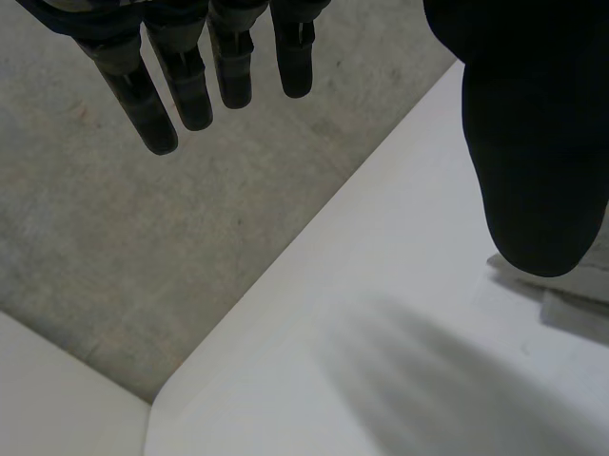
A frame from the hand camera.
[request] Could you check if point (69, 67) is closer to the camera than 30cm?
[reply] no
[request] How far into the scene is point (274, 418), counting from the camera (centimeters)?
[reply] 36.2cm
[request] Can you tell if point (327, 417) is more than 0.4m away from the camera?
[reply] no
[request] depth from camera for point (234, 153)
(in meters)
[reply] 0.669m
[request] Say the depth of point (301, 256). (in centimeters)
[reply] 62.1cm
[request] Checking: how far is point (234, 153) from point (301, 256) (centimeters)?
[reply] 22.4cm
